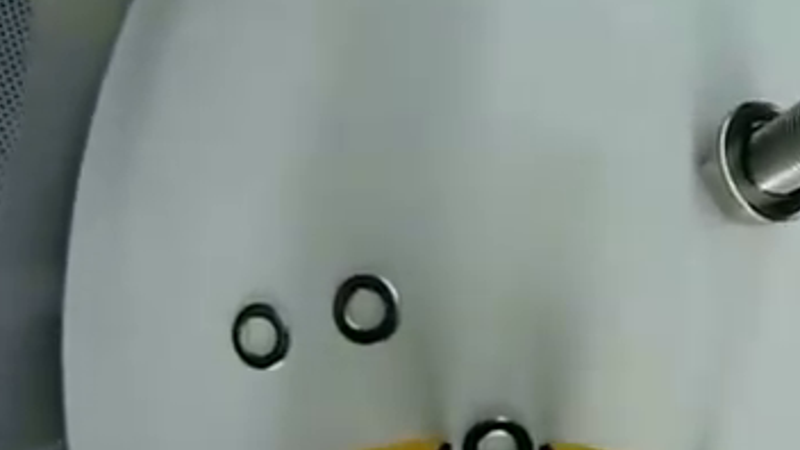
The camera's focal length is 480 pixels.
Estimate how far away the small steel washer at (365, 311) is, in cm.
13.4
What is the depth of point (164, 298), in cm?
13.0
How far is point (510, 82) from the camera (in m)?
0.138
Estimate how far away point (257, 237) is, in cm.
13.2
